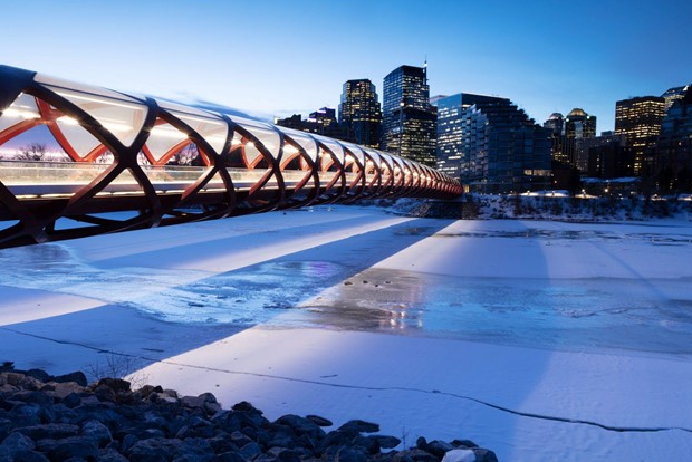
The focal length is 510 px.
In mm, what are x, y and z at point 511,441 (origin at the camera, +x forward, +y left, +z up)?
(6495, -2125, -2698)

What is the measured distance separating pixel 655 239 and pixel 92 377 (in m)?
38.1

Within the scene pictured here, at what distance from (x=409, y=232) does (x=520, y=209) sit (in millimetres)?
30247

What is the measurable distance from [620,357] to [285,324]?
715 cm

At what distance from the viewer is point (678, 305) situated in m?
14.7

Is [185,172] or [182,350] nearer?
[182,350]

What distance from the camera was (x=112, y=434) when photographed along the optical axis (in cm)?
562

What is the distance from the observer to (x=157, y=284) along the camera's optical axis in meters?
16.8

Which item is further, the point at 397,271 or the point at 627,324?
the point at 397,271

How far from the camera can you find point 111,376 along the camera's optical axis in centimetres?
843

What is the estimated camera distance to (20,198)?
30.6ft

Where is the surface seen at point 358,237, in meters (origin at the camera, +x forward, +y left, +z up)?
(34.44, -0.87, -0.42)

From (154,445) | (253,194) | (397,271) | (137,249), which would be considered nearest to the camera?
(154,445)

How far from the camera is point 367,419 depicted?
709 cm

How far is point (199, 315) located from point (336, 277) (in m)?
6.77

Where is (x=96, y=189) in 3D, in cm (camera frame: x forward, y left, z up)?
(1046, 514, 86)

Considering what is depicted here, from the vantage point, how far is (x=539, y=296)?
51.8 feet

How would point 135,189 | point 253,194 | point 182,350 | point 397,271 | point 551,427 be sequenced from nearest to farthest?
point 551,427 < point 182,350 < point 135,189 < point 253,194 < point 397,271

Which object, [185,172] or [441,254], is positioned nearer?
[185,172]

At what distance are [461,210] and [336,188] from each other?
1580 inches

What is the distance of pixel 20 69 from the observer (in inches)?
374

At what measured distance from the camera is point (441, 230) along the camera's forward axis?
41.5 m

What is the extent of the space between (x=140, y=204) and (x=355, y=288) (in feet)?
24.0
